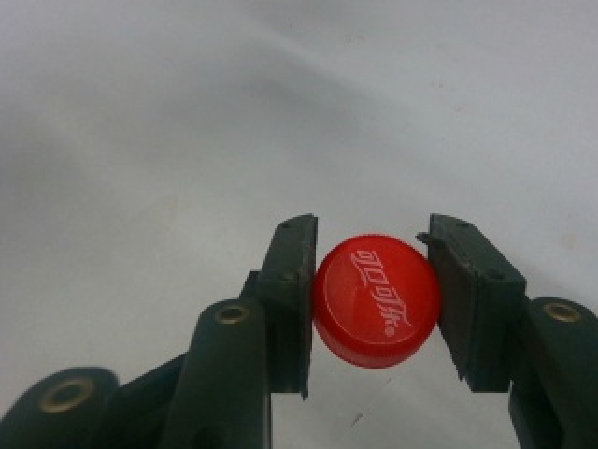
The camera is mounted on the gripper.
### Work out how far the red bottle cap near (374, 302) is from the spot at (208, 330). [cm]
about 3.4 cm

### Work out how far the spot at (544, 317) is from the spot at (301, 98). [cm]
about 17.7 cm

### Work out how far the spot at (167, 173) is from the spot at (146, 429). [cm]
about 17.4 cm

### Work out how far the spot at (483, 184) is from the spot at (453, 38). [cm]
about 8.6 cm

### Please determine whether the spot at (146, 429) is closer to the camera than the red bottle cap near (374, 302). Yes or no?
yes

